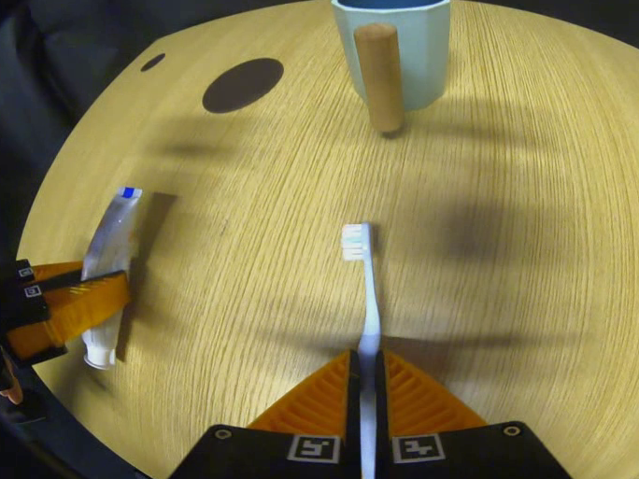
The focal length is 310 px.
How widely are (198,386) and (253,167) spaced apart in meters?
0.197

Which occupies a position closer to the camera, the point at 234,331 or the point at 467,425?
the point at 467,425

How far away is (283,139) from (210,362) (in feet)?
0.666

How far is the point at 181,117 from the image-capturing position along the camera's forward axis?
28.7 cm

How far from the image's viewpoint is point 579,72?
0.589 ft

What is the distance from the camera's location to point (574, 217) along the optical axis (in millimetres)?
151

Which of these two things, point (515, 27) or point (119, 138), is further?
point (119, 138)

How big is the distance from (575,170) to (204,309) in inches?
11.98

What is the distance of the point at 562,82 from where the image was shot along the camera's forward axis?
0.182m

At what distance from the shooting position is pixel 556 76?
0.610ft

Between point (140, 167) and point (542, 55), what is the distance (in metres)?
0.469

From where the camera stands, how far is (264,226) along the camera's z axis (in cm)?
20.9

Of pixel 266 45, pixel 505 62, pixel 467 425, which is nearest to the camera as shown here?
pixel 467 425

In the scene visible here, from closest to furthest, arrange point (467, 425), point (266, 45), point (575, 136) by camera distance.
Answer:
point (467, 425) < point (575, 136) < point (266, 45)

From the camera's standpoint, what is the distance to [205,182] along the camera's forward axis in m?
0.239

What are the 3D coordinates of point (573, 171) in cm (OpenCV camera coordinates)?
(18.9, -5.8, 15.9)

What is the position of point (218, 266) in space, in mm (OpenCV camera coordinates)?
(-75, 23, 209)

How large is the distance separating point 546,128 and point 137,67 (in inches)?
26.35

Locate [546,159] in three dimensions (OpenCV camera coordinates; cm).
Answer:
(16.7, -6.8, 16.8)

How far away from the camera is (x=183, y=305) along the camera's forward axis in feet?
0.682

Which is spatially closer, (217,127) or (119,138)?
(217,127)

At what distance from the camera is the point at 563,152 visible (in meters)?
0.165

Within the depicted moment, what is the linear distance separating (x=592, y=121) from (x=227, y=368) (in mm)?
381
